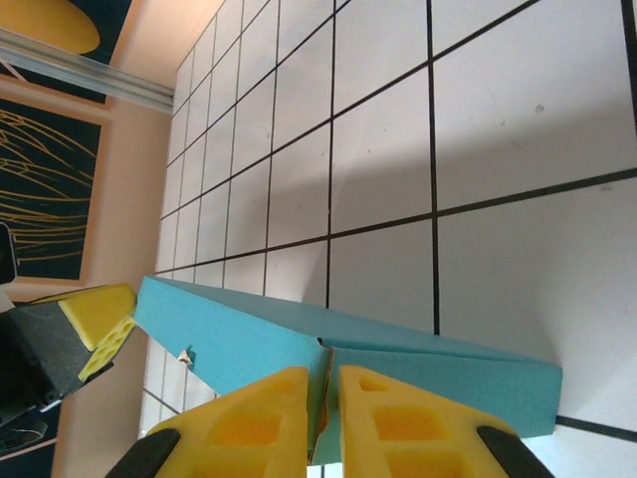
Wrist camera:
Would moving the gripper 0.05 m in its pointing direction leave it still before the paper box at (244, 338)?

no

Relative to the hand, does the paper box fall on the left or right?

left

